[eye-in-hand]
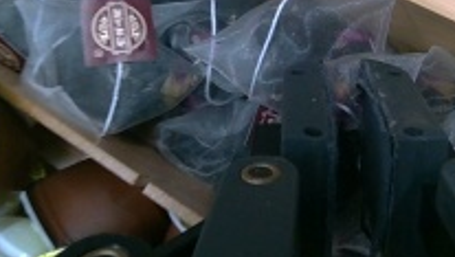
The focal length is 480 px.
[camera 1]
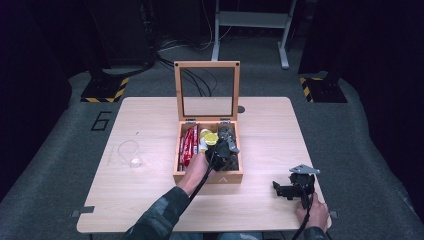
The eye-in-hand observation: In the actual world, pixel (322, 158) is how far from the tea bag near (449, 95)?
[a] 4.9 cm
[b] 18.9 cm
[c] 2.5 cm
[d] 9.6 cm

a

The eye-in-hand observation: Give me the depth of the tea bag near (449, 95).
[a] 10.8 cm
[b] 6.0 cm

a

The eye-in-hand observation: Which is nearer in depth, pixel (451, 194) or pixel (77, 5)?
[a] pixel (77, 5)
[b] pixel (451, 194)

b

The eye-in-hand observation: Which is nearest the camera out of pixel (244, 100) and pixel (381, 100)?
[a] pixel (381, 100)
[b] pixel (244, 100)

a

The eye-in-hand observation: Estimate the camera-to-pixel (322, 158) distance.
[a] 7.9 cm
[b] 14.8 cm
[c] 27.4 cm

a

